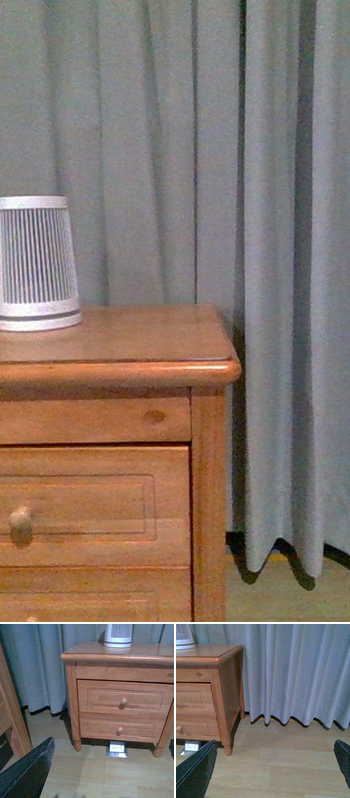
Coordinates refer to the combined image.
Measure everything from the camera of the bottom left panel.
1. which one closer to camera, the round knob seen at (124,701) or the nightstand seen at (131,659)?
nightstand
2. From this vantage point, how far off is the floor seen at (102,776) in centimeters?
63.5
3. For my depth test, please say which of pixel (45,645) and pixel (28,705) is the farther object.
pixel (28,705)
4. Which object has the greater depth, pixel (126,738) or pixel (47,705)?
pixel (47,705)
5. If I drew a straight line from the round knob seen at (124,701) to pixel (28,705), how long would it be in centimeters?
65.7
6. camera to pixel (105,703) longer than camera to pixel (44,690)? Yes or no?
no
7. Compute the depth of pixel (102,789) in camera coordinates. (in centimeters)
58.7
